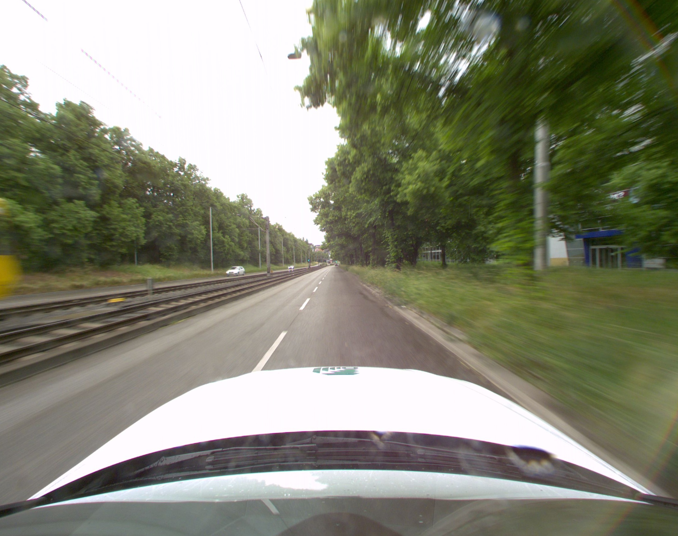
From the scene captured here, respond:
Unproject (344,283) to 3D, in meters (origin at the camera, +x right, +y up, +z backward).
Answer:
(0.38, -1.13, -20.56)

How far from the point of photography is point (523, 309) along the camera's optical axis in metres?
4.28

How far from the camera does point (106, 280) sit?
2249cm

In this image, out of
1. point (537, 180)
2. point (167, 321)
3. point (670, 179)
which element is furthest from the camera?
point (670, 179)

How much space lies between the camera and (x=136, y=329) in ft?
19.5

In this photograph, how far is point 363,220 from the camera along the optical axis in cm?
2455

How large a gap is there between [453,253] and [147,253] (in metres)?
49.7

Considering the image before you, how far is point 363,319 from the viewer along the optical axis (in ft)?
24.6

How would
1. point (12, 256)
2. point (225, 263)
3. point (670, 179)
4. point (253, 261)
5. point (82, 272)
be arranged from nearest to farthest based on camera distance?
point (12, 256) < point (670, 179) < point (82, 272) < point (225, 263) < point (253, 261)

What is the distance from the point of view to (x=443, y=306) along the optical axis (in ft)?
20.0

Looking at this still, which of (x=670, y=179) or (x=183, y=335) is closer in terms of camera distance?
(x=183, y=335)

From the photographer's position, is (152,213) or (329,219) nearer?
(329,219)

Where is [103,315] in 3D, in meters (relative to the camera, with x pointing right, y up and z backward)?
(-6.82, -1.37, -7.89)

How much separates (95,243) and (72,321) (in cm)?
2271

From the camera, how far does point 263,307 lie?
32.7 ft

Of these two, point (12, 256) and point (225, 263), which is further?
point (225, 263)

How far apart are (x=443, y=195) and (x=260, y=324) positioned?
9.53 metres

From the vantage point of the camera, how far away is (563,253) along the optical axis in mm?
33988

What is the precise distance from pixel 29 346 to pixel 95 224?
24498 millimetres

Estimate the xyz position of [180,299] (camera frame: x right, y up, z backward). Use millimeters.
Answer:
(-6845, -1344, -11862)

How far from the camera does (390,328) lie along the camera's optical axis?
22.2ft

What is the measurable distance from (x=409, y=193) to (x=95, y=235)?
89.4ft

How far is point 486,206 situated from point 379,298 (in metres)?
10.0
